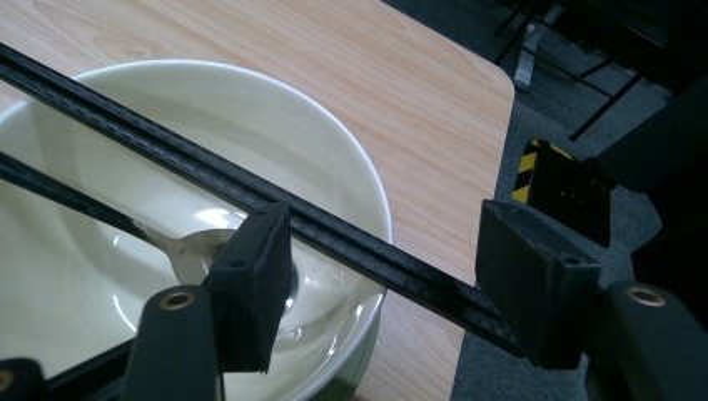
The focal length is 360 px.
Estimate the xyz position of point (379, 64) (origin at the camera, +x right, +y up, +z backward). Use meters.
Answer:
(0.020, 0.104, -0.277)

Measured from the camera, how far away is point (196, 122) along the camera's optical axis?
0.14 metres

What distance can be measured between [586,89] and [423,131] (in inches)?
72.44

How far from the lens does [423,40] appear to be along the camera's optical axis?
12.22 inches

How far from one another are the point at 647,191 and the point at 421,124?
45.92 inches

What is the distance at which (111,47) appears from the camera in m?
0.21

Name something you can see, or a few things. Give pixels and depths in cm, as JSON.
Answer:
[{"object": "spoon", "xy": [196, 251], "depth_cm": 13.7}]

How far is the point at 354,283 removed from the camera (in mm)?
129

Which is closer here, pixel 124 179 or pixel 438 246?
pixel 124 179

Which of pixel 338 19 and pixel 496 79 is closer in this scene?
pixel 338 19

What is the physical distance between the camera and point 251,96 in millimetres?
141

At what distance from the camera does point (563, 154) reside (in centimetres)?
135.7

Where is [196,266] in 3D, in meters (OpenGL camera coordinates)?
(-0.058, -0.025, -0.135)

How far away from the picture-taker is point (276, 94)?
14.0 cm

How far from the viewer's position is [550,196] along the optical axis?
4.026 feet

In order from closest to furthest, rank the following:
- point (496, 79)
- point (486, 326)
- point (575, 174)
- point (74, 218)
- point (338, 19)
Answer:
point (486, 326) → point (74, 218) → point (338, 19) → point (496, 79) → point (575, 174)

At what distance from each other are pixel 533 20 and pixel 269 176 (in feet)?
6.12

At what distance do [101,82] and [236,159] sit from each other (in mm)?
56
